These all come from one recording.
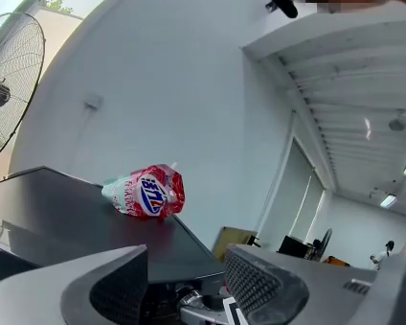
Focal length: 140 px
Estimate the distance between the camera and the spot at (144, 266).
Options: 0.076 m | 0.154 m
0.076 m

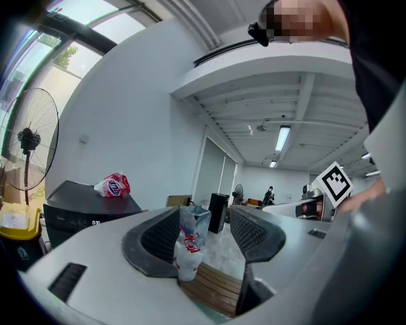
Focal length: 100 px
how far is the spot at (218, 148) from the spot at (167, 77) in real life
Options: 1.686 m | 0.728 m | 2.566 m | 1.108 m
2.566 m

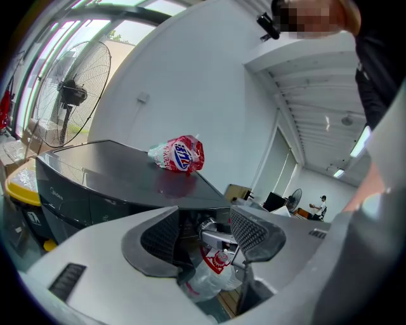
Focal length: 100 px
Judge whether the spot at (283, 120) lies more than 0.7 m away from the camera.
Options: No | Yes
Yes

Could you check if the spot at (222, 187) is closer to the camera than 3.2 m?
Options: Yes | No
Yes

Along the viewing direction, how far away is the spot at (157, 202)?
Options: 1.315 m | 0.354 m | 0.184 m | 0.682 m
0.184 m

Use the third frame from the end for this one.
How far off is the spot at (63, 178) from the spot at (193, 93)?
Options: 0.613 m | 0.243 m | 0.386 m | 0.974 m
0.974 m

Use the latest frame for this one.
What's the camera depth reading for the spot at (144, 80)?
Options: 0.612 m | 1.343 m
0.612 m

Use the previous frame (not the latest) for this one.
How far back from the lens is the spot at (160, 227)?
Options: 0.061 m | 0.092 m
0.061 m

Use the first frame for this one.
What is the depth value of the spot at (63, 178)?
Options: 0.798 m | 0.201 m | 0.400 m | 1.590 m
0.400 m

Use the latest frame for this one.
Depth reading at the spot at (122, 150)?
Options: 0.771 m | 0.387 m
0.387 m

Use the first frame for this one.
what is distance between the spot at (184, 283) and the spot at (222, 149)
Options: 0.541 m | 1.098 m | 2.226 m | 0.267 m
1.098 m

